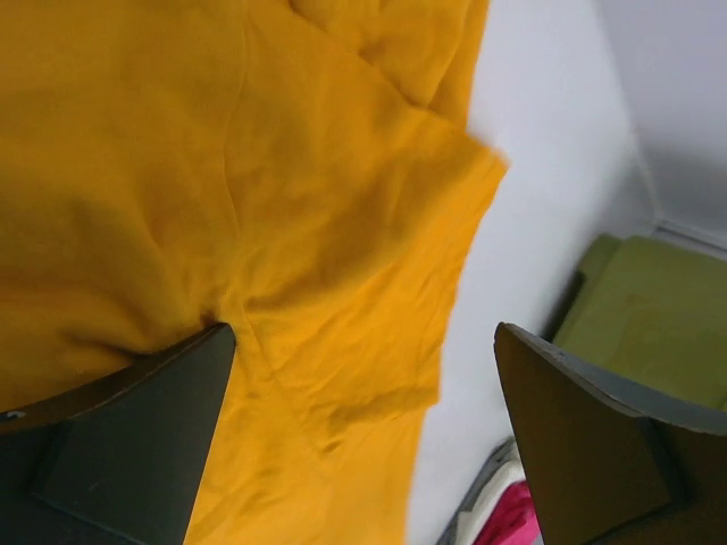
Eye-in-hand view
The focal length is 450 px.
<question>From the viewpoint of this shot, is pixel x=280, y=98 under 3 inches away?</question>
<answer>no</answer>
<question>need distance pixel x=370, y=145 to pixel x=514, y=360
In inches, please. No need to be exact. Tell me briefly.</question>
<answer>Roughly 4 inches.</answer>
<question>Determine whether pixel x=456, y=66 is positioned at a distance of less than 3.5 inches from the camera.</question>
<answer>no</answer>
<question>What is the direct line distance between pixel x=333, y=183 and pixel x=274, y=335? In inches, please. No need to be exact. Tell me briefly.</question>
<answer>Approximately 2 inches.</answer>
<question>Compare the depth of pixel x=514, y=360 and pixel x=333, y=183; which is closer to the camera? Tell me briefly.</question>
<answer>I'd say pixel x=514, y=360.</answer>
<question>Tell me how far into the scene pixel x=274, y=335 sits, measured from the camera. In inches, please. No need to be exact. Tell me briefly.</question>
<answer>The camera is 6 inches from pixel x=274, y=335.</answer>
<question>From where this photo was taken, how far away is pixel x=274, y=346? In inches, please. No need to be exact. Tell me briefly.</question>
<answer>About 7 inches from the camera.</answer>
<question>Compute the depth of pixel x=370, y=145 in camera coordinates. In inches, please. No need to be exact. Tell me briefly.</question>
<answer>6 inches or so.</answer>
